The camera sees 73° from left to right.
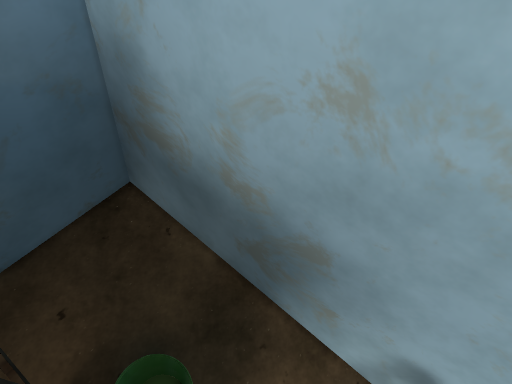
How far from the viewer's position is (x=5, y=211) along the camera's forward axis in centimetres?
125.4

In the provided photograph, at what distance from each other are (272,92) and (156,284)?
3.436ft

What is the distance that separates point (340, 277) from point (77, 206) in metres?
1.189

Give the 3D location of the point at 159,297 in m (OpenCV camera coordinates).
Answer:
(-0.406, 0.444, 1.450)

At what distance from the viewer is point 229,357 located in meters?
1.357

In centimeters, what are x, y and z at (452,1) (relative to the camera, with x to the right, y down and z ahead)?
(26.6, -25.8, 46.8)

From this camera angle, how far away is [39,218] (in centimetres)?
141.0

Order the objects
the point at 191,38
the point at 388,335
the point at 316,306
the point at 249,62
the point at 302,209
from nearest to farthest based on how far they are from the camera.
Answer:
the point at 249,62, the point at 191,38, the point at 302,209, the point at 388,335, the point at 316,306

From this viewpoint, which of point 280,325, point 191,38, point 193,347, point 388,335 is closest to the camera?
point 191,38

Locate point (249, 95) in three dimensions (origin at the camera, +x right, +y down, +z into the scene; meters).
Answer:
(-0.016, -0.232, 0.828)

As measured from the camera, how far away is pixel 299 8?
613mm

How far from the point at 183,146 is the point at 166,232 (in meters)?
0.587

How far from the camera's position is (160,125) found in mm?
1199

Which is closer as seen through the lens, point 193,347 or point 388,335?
point 388,335

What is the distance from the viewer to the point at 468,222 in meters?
0.657

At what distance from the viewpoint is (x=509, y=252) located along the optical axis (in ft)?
2.102

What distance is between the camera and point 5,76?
97.8 cm

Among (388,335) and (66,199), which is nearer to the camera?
(388,335)

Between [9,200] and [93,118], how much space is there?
1.367 feet

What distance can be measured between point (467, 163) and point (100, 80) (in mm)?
1187

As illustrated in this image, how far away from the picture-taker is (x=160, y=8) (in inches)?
33.15

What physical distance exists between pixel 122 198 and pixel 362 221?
1254 millimetres

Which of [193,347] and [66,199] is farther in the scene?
[66,199]
